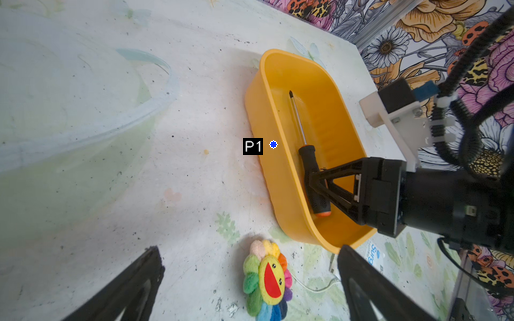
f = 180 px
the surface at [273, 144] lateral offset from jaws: 28 mm to the right
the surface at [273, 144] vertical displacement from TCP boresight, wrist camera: 4 mm up
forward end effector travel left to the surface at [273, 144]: 132 mm
